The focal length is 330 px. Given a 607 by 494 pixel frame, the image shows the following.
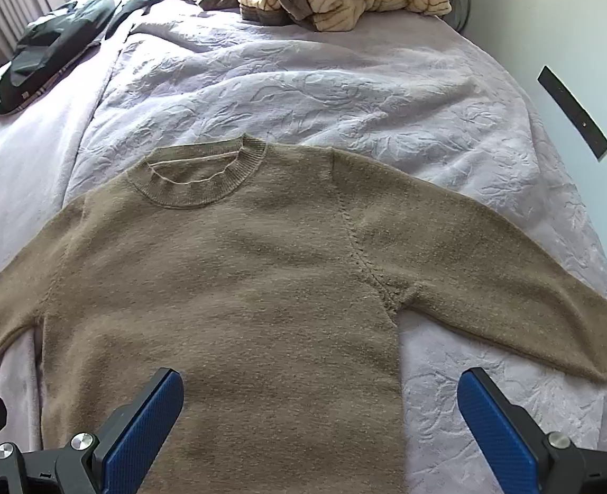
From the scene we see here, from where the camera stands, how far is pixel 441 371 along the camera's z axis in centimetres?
24.8

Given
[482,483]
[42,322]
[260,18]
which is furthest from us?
[260,18]

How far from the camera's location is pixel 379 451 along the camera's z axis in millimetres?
218

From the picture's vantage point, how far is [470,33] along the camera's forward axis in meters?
1.161

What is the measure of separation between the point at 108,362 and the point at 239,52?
0.476 metres

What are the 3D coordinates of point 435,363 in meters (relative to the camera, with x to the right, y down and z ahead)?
(0.113, 0.098, 0.252)

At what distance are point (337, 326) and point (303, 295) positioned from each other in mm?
42

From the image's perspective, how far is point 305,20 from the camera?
1.609ft

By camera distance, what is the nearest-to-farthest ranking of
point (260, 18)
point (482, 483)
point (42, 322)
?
1. point (482, 483)
2. point (42, 322)
3. point (260, 18)

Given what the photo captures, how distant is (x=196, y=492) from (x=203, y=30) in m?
0.716

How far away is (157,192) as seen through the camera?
36.1 centimetres

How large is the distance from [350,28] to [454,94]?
9.63 inches

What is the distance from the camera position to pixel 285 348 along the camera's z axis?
272 mm

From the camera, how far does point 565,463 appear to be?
1.91 inches

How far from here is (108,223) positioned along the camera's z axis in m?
0.351

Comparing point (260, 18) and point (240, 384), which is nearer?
point (240, 384)

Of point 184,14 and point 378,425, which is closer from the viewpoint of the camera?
point 378,425

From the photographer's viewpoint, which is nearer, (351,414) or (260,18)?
(351,414)

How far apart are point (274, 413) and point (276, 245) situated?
15.6 centimetres

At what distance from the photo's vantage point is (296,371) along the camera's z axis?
10.29 inches

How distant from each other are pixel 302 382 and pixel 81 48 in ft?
2.906

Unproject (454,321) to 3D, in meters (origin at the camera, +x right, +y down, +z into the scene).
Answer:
(0.134, 0.065, 0.264)

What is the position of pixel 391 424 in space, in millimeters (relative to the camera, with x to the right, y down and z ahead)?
(70, 141, 228)
